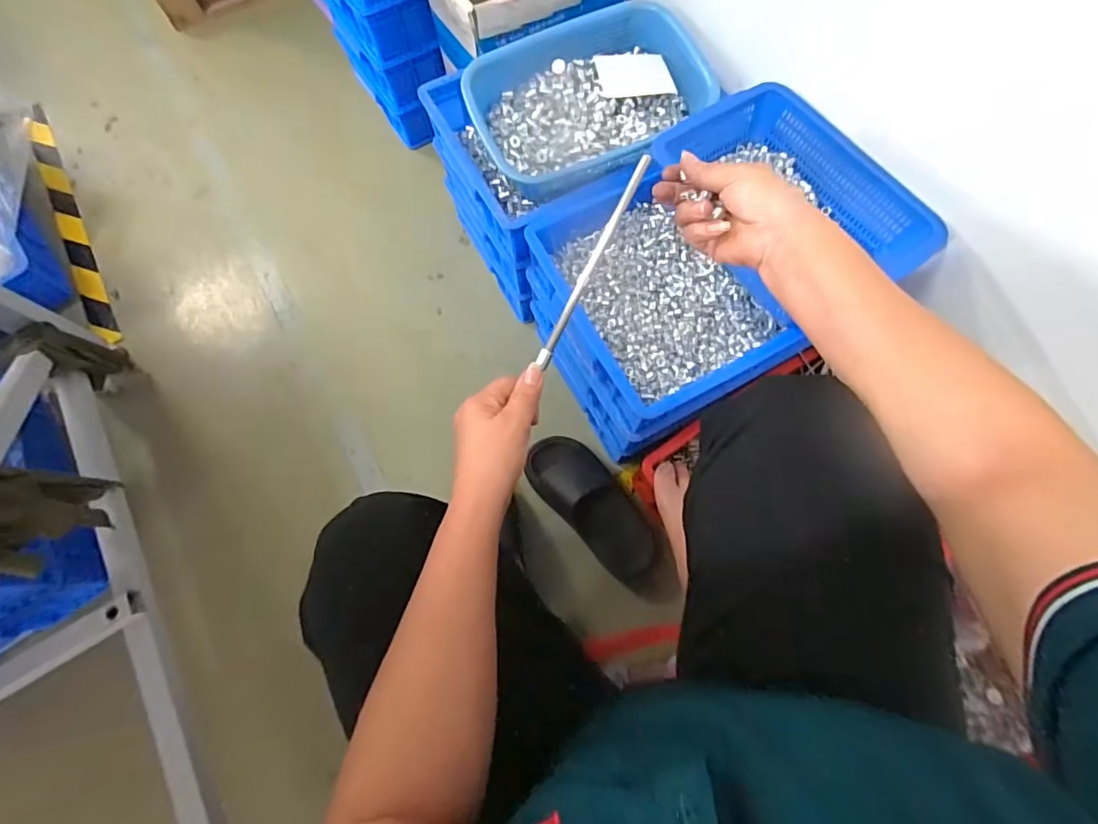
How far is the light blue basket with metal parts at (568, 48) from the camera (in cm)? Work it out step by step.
Endpoints: (481, 143), (699, 48)
True size ≈ 35.6 cm
Apparent size = √((699 - 481)² + (143 - 48)²) = 238 px
Focal length ≈ 530 px
Distance = focal length · true size / apparent size = 530 · 35.6 / 238 = 79.3 cm
